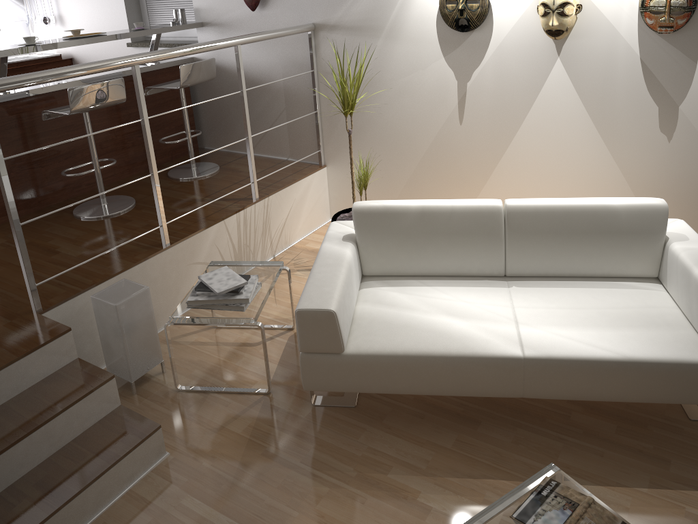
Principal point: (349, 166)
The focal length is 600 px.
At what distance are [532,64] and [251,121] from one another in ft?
7.54

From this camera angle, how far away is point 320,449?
242cm

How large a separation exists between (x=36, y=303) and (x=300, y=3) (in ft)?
8.40

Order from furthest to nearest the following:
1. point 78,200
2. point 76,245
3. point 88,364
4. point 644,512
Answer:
1. point 78,200
2. point 76,245
3. point 88,364
4. point 644,512

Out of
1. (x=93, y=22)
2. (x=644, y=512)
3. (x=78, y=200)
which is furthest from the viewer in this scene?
(x=93, y=22)

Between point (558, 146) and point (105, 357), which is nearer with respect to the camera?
point (105, 357)

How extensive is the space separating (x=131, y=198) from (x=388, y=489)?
2641 millimetres

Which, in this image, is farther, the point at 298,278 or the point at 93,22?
the point at 93,22

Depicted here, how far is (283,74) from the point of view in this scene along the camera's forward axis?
4.48 metres

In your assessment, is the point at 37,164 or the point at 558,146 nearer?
the point at 558,146

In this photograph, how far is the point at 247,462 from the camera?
7.79 ft

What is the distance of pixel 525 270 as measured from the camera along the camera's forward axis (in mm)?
2821

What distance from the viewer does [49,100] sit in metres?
3.96

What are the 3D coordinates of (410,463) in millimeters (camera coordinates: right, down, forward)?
(240, 1153, 2318)

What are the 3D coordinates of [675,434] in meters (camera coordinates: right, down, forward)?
(1.30, 1.06, 2.37)

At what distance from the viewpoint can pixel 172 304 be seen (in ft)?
11.1

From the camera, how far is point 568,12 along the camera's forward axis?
3.18 m

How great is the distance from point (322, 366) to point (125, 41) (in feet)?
13.1

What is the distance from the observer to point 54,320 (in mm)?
2772

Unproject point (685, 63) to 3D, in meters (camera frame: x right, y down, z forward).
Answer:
(1.71, -0.53, 3.04)

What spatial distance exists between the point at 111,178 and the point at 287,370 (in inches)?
90.4

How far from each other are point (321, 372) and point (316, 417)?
30 cm

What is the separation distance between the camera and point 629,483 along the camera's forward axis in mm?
2165
